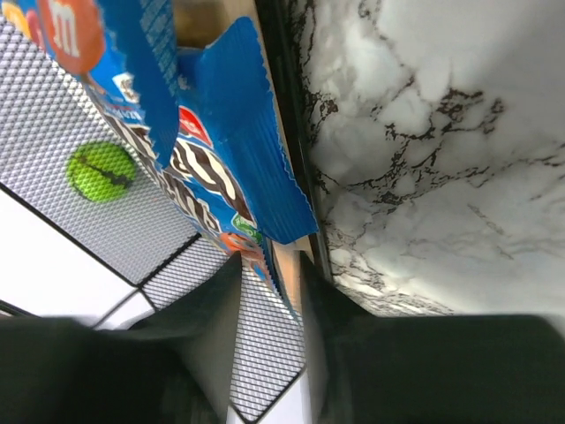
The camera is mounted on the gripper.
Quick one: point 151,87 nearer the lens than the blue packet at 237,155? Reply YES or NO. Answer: YES.
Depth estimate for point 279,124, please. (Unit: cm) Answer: Roughly 10.1 centimeters.
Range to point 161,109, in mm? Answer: Around 64 millimeters.
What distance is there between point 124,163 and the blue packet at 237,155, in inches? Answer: Just about 16.7 inches.
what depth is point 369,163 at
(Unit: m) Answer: I'd say 0.100 meters.
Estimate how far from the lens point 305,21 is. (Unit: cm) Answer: It's 8.0 centimeters away.
